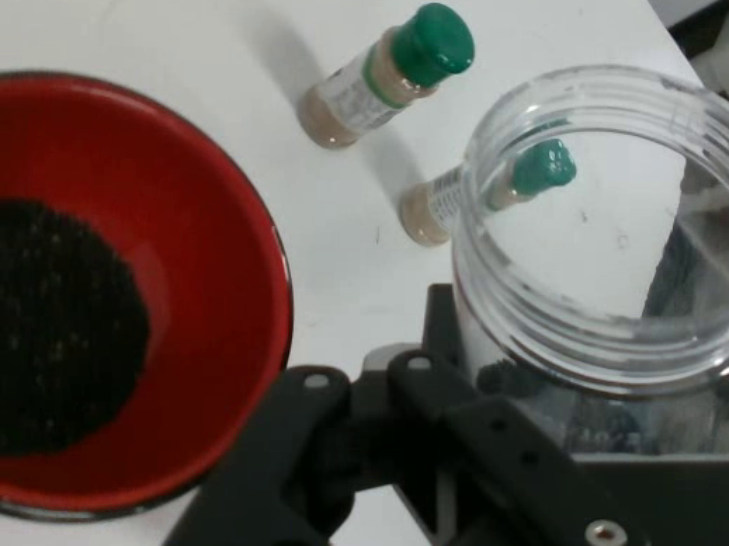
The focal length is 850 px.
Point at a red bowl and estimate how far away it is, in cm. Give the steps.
Pixel: (94, 149)
Opposite edges: (146, 98), (146, 505)
Size in the image = 505 - 98 = 407 px
True size ≈ 14.6 cm
Depth = focal length × true size / size in the image = 850 × 14.6 / 407 = 30.5 cm
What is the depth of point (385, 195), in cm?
48.0
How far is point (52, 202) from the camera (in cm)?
33.5
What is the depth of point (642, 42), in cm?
76.9
